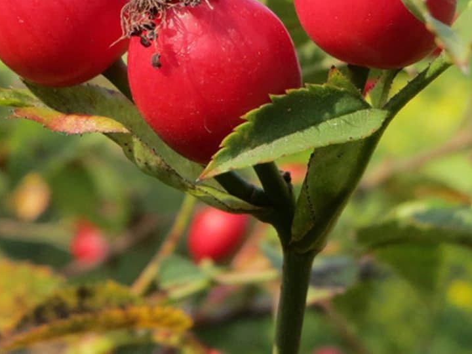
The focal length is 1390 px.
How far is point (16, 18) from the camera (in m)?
0.130
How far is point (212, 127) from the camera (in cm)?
12.7
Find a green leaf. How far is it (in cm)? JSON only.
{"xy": [141, 142], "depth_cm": 12.7}
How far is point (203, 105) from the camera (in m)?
0.126
